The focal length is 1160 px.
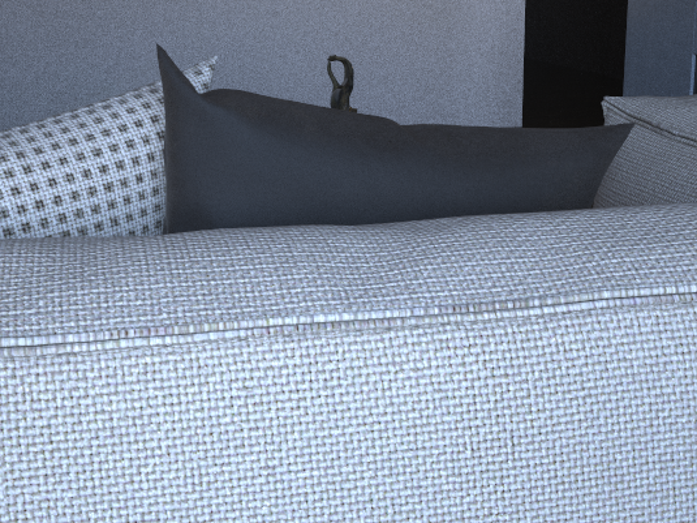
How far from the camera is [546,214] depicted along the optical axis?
909 mm

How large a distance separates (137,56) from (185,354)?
5.19m

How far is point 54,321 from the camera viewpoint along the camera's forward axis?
2.40 ft

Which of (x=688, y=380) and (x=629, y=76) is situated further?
(x=629, y=76)

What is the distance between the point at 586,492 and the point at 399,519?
0.13m

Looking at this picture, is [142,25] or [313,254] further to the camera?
[142,25]

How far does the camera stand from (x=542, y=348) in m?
0.77

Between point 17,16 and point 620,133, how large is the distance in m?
4.91

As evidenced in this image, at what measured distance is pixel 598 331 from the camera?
775 millimetres

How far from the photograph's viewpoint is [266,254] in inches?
32.0

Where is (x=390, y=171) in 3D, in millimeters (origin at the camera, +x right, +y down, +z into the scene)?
(37, -79, 1021)

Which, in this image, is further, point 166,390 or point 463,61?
point 463,61

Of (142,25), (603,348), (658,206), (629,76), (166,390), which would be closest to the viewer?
(166,390)

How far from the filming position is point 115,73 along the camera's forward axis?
572 cm

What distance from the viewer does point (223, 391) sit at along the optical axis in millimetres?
729

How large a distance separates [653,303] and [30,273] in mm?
422

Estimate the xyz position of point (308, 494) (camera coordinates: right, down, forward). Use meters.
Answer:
(-0.03, 0.15, 0.74)

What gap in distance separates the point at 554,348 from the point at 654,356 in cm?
7

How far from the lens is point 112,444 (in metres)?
0.72

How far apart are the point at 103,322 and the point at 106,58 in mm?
5168

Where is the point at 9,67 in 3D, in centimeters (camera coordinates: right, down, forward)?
(-162, -92, 562)

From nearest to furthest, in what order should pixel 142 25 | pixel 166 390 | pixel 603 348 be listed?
pixel 166 390
pixel 603 348
pixel 142 25

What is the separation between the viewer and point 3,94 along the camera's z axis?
5.64m
